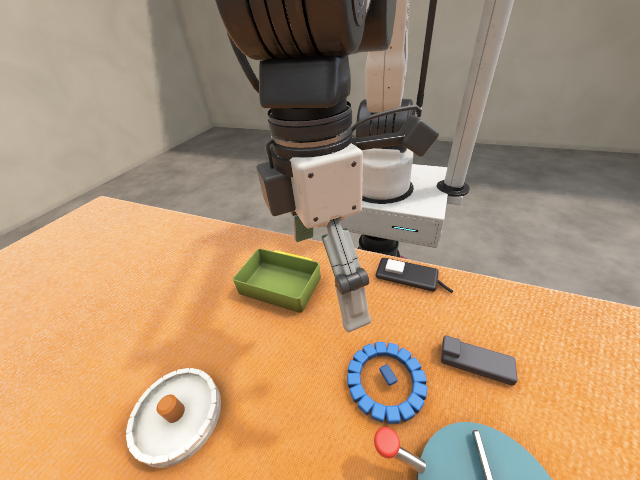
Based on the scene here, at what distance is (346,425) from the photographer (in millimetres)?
384

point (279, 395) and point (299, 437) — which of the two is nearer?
point (299, 437)

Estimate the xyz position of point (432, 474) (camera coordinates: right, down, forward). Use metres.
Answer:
(0.129, 0.268, 0.321)

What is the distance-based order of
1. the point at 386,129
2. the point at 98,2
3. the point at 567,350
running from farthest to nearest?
the point at 98,2, the point at 386,129, the point at 567,350

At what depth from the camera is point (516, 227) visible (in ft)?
5.907

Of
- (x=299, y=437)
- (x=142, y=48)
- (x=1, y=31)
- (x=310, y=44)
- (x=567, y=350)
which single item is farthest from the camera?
(x=142, y=48)

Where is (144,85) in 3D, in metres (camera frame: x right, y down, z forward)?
(-1.884, -1.658, 3.010)

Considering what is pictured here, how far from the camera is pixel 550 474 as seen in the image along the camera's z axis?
12.96 inches

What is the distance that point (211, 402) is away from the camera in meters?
0.398

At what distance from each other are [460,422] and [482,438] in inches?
1.04

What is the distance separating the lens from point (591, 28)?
2.090 meters

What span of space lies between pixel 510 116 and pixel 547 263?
5.706 ft

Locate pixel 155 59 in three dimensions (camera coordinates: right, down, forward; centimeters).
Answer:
(-179.8, -197.3, 306.5)

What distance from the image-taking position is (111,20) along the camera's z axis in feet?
8.598

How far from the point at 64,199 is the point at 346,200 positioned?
10.885 feet

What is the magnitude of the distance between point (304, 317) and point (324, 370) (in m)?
0.107

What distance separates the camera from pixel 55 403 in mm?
438

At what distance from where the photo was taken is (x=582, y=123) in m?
2.441

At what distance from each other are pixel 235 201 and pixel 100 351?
193.2cm

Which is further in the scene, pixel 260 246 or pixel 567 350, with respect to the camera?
pixel 260 246

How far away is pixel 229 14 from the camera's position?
15.5 cm

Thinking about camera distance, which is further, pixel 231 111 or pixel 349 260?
pixel 231 111

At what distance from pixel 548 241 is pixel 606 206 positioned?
0.649m
